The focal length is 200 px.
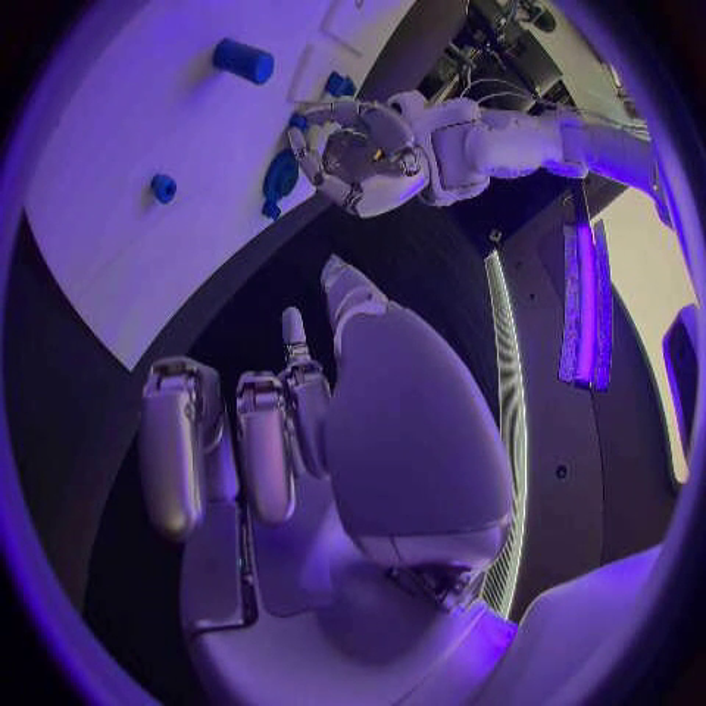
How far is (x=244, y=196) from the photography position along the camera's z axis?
178mm

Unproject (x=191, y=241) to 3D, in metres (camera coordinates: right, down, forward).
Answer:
(-0.150, -0.083, 0.142)

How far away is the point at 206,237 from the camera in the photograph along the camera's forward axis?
0.160m

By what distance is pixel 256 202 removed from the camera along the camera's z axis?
0.207 m

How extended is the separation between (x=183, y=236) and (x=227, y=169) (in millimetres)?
62

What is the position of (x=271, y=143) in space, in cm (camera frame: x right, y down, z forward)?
(-8.2, -17.5, 15.5)

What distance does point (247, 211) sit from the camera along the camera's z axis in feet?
0.660

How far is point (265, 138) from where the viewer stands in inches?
5.64

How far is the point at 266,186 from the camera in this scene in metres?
0.196

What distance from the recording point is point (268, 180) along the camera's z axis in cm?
19.1

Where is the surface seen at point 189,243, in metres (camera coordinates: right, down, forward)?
(-0.150, -0.081, 0.139)

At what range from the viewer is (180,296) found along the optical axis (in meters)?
0.167

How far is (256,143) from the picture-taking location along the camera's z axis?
5.42 inches
